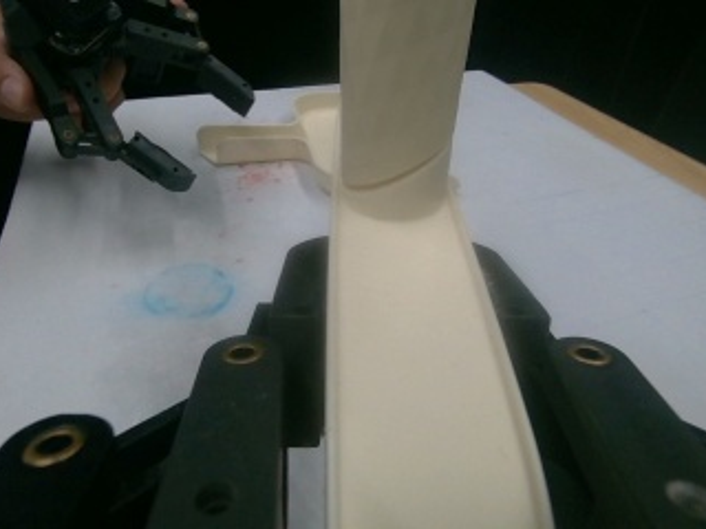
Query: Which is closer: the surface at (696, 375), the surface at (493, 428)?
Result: The surface at (493, 428), it seems.
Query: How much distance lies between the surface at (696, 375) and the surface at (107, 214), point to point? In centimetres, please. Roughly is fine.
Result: Straight line: 36 centimeters.
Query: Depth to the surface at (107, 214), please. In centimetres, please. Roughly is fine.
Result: Estimated at 32 centimeters.
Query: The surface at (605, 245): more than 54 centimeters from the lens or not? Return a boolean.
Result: False
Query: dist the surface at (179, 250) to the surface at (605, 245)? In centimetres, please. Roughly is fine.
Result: 28 centimeters or so.
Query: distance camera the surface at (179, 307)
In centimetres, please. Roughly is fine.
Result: Approximately 26 centimeters.
